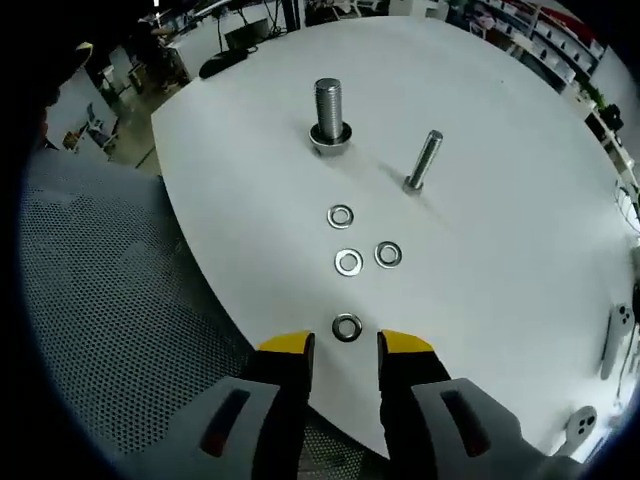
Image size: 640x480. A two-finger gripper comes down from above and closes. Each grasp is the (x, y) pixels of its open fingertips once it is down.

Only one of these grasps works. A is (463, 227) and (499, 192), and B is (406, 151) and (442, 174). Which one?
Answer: B

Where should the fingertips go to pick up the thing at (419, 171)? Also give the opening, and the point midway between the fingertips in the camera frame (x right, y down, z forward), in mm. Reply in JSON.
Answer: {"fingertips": [[398, 182], [444, 150]], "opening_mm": 54, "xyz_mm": [61, -53, 132]}

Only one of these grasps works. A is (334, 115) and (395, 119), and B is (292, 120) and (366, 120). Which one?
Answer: B

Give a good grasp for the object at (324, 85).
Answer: [[301, 109], [357, 123]]

